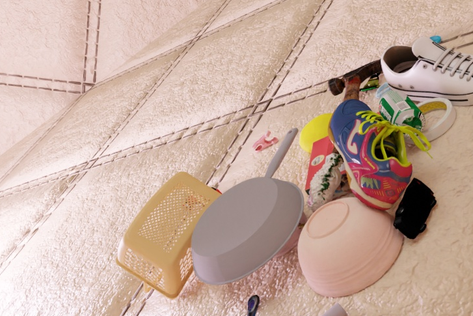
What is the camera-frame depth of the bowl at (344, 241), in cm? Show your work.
Edges: (297, 245), (402, 245)
Actual size parallel to the image plane ~ 14.3 cm
Size in pixels = 402 - 297 = 105 px
Focal length ~ 600 px
Distance = focal length * actual size / size in pixels = 600 * 14.3 / 105 = 81.7 cm
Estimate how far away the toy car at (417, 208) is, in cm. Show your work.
Edges: (426, 185), (403, 235)
Actual size parallel to the image plane ~ 7.3 cm
Size in pixels = sqrt((426 - 403)**2 + (235 - 185)**2) = 55 px
Distance = focal length * actual size / size in pixels = 600 * 7.3 / 55 = 79.6 cm
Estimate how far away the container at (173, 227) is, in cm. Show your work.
Edges: (202, 181), (143, 281)
Actual size parallel to the image plane ~ 20.0 cm
Size in pixels = sqrt((202 - 143)**2 + (281 - 181)**2) = 116 px
Distance = focal length * actual size / size in pixels = 600 * 20.0 / 116 = 103.4 cm
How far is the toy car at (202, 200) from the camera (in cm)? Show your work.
Edges: (183, 196), (220, 195)
Actual size parallel to the image plane ~ 7.2 cm
Size in pixels = sqrt((220 - 183)**2 + (196 - 195)**2) = 37 px
Distance = focal length * actual size / size in pixels = 600 * 7.2 / 37 = 116.8 cm
